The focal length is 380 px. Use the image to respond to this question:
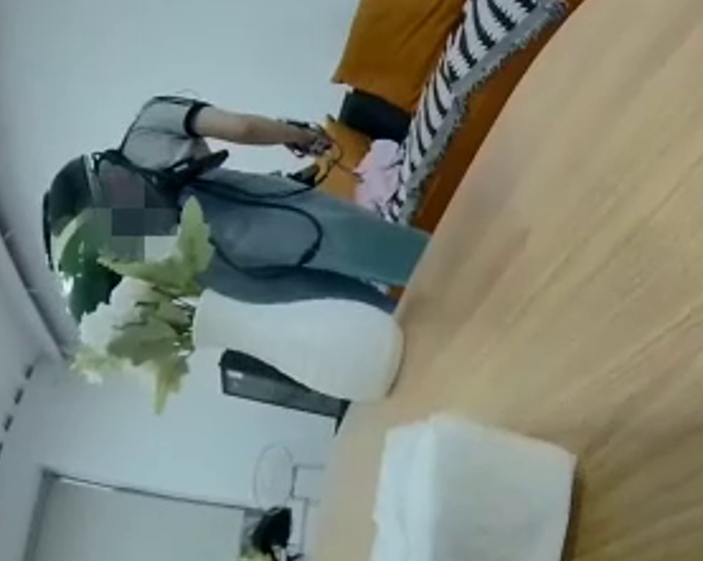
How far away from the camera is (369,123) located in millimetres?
1653

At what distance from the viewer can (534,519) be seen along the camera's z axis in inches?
3.52

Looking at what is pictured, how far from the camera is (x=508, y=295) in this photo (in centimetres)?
20.2

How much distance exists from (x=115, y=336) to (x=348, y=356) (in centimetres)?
22.5

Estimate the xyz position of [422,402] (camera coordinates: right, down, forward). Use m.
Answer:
(0.053, 0.093, 0.285)

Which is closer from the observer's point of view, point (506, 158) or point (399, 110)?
point (506, 158)

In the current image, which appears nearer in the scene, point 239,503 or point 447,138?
point 447,138

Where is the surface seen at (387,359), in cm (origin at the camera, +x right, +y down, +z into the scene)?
(3.3, 7.5, 37.0)

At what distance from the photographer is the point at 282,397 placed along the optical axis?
2.71 metres

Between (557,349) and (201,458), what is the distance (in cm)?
337.9

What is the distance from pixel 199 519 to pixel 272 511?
629 mm

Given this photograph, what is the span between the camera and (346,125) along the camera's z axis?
1678mm

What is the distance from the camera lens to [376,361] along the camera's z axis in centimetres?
36.9

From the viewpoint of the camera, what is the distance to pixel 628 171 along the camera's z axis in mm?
136

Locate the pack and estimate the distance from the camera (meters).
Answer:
(468, 501), 0.092 meters

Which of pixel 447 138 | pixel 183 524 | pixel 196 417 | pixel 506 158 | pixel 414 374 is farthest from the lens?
pixel 196 417

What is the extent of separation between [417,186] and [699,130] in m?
1.14

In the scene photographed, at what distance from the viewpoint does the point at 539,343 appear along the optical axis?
0.16 meters
